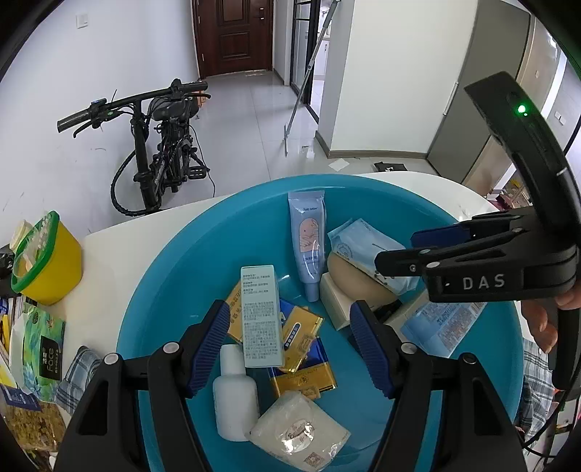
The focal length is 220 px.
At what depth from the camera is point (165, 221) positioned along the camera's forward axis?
0.948 feet

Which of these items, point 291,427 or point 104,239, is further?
point 104,239

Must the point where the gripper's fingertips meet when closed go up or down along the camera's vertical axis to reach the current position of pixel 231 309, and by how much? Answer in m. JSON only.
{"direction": "down", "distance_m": 0.023}

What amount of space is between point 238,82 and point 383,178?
10.772ft

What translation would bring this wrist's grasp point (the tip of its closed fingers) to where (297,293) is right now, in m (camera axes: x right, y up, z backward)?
(0.008, -0.018, -0.105)

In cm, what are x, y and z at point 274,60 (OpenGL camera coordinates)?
(-25.4, 300.1, -269.3)

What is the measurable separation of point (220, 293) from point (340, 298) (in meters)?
0.11

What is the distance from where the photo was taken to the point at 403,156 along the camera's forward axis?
1614 millimetres

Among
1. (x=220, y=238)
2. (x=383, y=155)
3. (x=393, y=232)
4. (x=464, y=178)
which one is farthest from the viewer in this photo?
(x=383, y=155)

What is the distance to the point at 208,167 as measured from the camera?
1.46m

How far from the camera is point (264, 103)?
6.865ft

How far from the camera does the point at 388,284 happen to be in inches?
6.77

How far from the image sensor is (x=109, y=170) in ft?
2.46

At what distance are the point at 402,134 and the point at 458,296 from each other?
180.6cm

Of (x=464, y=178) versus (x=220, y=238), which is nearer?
(x=220, y=238)

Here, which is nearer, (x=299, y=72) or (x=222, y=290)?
(x=222, y=290)

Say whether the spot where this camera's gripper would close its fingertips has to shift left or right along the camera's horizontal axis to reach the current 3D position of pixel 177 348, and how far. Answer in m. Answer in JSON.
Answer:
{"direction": "left", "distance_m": 0.043}

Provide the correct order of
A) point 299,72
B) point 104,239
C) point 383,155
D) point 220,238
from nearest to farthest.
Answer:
point 220,238, point 104,239, point 383,155, point 299,72

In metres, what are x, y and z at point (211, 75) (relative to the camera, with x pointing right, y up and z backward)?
(-1.320, 2.846, -2.778)

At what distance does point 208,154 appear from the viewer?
154.9cm

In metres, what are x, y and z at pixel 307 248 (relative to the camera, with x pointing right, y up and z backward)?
(0.016, -0.003, -0.211)

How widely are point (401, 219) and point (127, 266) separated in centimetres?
34.6

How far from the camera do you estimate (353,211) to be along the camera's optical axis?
0.701ft

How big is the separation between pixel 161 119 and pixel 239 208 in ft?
3.05

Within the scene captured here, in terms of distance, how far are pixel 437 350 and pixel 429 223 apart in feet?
0.44

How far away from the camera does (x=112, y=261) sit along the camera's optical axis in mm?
249

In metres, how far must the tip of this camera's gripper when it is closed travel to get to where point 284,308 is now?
0.06
